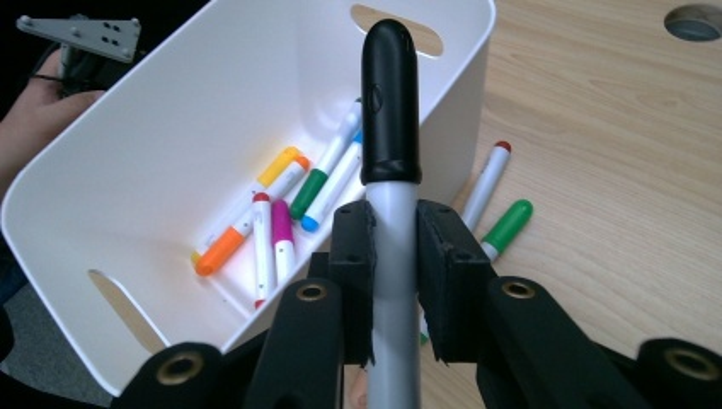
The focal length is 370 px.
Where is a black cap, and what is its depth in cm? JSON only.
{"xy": [390, 103], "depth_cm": 10.4}
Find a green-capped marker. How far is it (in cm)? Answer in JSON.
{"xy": [509, 225], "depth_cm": 27.0}
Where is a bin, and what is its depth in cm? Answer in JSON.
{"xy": [171, 128], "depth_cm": 26.8}
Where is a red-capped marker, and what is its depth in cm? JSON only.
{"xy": [486, 183], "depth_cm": 29.0}
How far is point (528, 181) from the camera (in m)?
0.297
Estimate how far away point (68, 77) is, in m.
0.315
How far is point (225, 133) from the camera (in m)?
0.303
